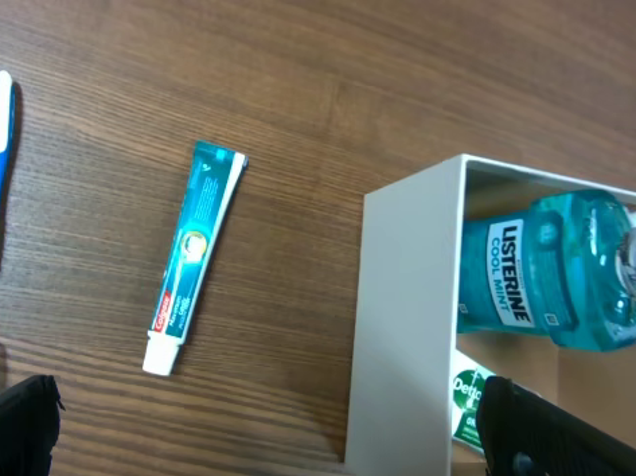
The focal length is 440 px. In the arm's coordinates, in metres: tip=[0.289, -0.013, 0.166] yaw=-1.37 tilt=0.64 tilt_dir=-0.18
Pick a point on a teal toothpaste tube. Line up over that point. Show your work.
Teal toothpaste tube: at (218, 162)
Where the gripper would land: (189, 333)
Error right in the image: about 0.013 m
Error up in the image: about 0.108 m
Image right, in the arm's axes = (cos(yaw), sin(yaw)) = (cos(-1.37), sin(-1.37)) = (0.199, -0.980)
Image up, in the arm's axes = (-sin(yaw), cos(yaw)) = (0.980, 0.199)
Move = error right * image right + error up * image up = 0.013 * (0.199, -0.980) + 0.108 * (0.980, 0.199) = (0.108, 0.009) m
Target = tip + move = (0.289, -0.013) + (0.108, 0.009) = (0.397, -0.004) m
Length of the move = sqrt(0.108^2 + 0.009^2) = 0.108 m
Lined up already (within 0.02 m)? 0.108 >= 0.02, so no
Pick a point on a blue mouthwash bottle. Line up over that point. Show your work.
Blue mouthwash bottle: at (541, 283)
Where the gripper would land: (189, 333)
Error right in the image: about 0.156 m
Error up in the image: about 0.031 m
Image right, in the arm's axes = (cos(yaw), sin(yaw)) = (cos(-1.37), sin(-1.37)) = (0.199, -0.980)
Image up, in the arm's axes = (-sin(yaw), cos(yaw)) = (0.980, 0.199)
Move = error right * image right + error up * image up = 0.156 * (0.199, -0.980) + 0.031 * (0.980, 0.199) = (0.061, -0.147) m
Target = tip + move = (0.289, -0.013) + (0.061, -0.147) = (0.350, -0.160) m
Length of the move = sqrt(0.061^2 + (-0.147)^2) = 0.159 m
Lined up already (within 0.02 m)? 0.159 >= 0.02, so no
